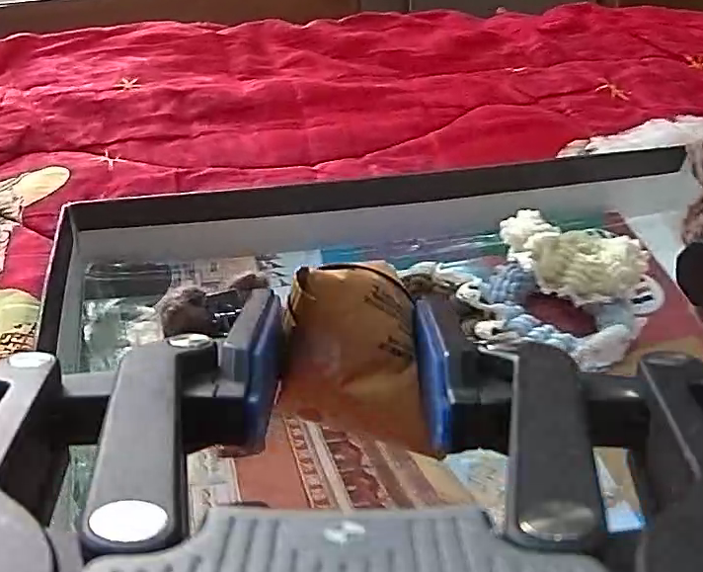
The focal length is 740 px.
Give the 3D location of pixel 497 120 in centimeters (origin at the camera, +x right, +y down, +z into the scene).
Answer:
(9.3, -10.4, 45.5)

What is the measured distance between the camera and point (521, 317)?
28.4cm

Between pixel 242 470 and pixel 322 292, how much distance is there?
12.3 centimetres

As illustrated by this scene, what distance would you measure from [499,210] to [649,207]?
0.09 meters

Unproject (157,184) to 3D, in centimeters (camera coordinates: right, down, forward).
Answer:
(-10.4, -5.2, 38.2)

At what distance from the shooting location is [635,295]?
1.034 feet

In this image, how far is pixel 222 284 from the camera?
309mm

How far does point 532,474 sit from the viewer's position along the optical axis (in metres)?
0.07

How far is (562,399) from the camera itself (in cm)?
8.9

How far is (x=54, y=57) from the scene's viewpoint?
1.626 ft

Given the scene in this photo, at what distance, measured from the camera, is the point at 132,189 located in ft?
1.24

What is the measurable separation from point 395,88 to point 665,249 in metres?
0.22

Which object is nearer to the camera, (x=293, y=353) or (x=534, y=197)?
(x=293, y=353)

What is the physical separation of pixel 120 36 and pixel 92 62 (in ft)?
0.15

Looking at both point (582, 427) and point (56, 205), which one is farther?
point (56, 205)

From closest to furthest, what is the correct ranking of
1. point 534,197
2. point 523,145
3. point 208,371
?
1. point 208,371
2. point 534,197
3. point 523,145

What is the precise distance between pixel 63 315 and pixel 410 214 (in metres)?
0.16

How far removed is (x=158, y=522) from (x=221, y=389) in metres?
0.04

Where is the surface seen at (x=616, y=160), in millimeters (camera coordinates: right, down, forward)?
(135, -60, 353)

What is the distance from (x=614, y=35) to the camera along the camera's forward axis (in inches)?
23.05

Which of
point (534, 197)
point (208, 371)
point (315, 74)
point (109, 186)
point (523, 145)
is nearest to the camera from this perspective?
point (208, 371)

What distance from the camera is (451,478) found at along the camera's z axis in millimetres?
242

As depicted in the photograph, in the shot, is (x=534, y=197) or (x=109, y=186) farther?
(x=109, y=186)
